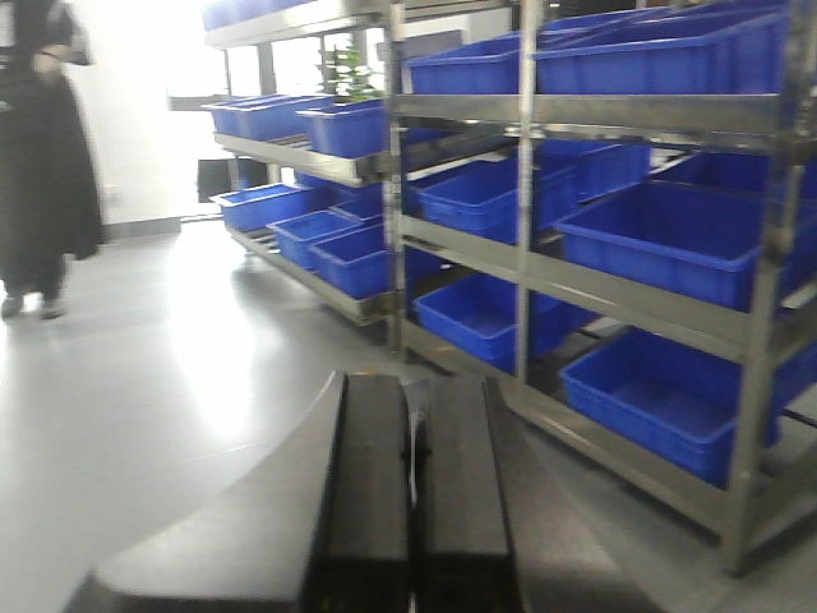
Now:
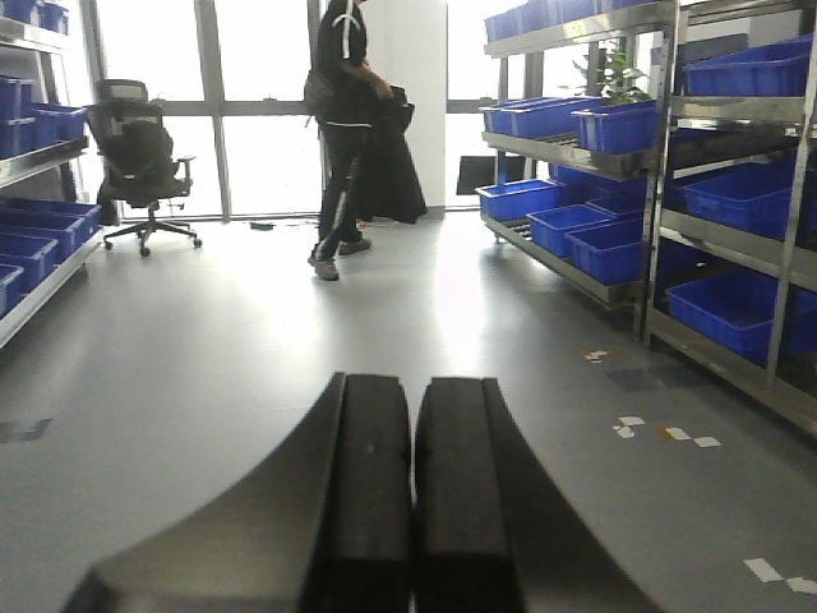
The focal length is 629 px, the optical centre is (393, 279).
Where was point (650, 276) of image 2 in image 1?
[399, 285]
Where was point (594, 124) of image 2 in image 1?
[324, 124]
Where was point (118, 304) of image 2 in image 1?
out of view
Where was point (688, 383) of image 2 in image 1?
hidden
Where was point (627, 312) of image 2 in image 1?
[382, 324]
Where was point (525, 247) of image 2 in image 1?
[273, 260]
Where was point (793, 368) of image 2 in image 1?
[538, 372]
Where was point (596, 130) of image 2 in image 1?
[327, 131]
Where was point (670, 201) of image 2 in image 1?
[409, 205]
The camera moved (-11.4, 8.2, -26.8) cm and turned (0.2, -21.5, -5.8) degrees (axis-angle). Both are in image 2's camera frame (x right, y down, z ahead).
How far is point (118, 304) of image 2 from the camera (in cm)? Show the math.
Match in image 1: out of view, so can't triangulate
Depth by eye ≈ 301.0 cm
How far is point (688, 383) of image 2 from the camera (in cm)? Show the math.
Match in image 1: hidden, so can't triangulate
Depth by eye ≈ 215.5 cm
